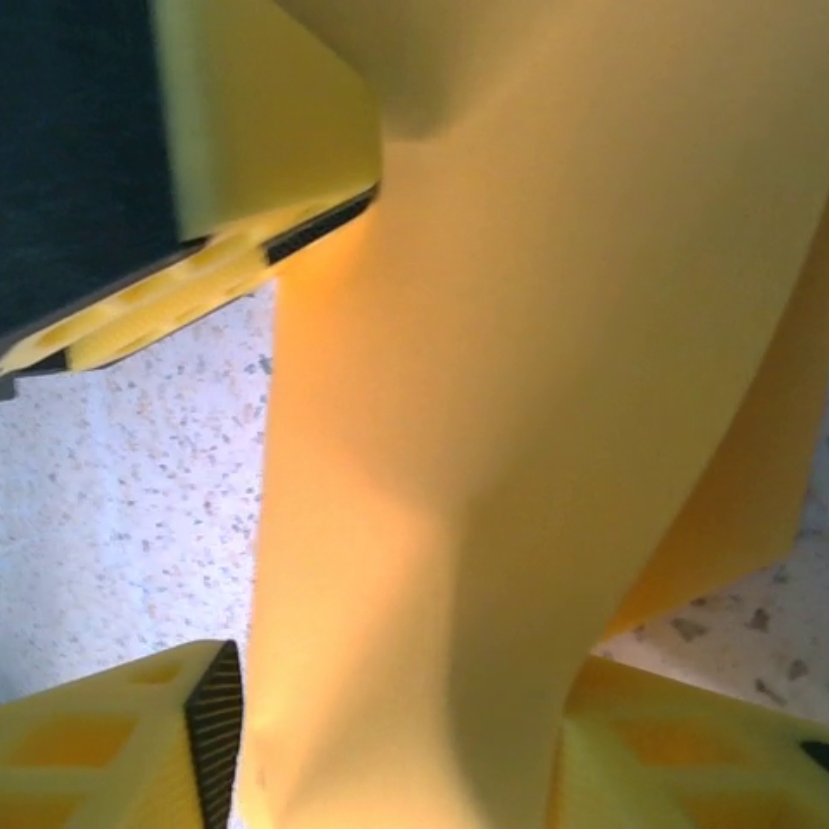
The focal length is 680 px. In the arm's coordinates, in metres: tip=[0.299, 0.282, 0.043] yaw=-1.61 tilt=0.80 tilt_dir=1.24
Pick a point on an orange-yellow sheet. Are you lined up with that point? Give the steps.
Orange-yellow sheet: at (518, 354)
Where the gripper would land if lowered vertically: (480, 602)
Error right in the picture ≈ 0.002 m
Error up in the picture ≈ 0.041 m
Picture right, in the arm's axes = (cos(yaw), sin(yaw)) = (cos(-1.61), sin(-1.61)) = (-0.039, -0.999)
Picture up, in the arm's axes = (-sin(yaw), cos(yaw)) = (0.999, -0.039)
Move = error right * picture right + error up * picture up = 0.002 * (-0.039, -0.999) + 0.041 * (0.999, -0.039) = (0.041, -0.004) m
Goal = tip + move = (0.299, 0.282) + (0.041, -0.004) = (0.340, 0.278) m
Distance to move = sqrt(0.041^2 + (-0.004)^2) = 0.041 m
Lined up (within 0.02 m)? 0.041 >= 0.02, so no
